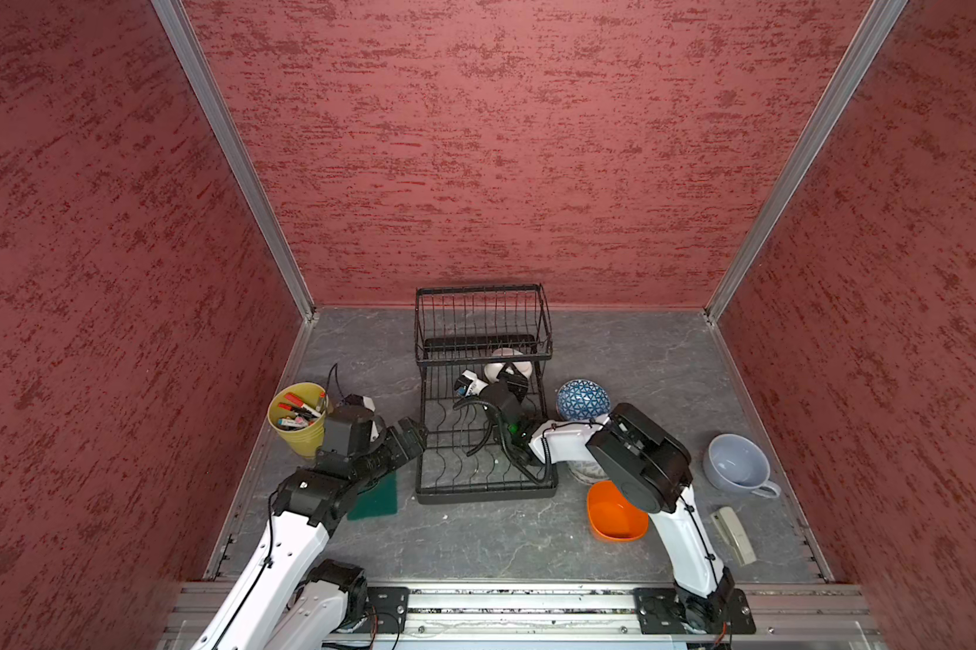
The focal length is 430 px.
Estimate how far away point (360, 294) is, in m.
1.236
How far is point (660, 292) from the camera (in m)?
1.221
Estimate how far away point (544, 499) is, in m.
0.883
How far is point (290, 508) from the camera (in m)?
0.519
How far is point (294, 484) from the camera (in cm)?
54.0
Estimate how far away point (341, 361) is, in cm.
111.3
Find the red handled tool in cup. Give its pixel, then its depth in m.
(302, 411), 0.903 m
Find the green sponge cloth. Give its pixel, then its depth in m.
(376, 500), 0.873 m
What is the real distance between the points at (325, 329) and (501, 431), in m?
0.675
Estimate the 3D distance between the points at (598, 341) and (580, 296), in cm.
15.2
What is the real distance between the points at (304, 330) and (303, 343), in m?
0.067
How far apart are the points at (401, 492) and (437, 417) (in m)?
0.189
